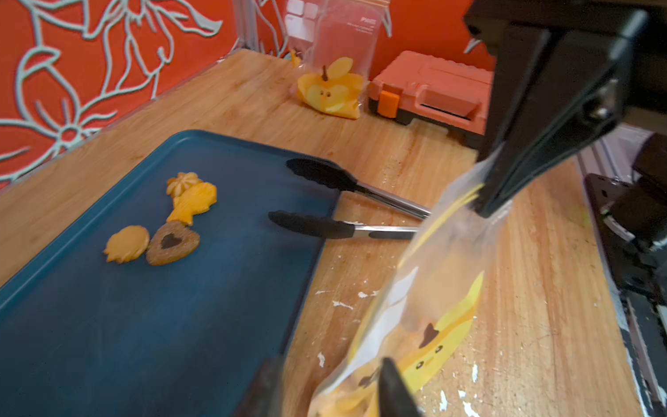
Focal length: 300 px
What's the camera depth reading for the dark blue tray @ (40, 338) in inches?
10.0 inches

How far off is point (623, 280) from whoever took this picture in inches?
13.3 inches

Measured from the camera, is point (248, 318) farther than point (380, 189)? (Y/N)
N

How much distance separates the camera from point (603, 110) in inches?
5.2 inches

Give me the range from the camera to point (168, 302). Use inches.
11.2 inches

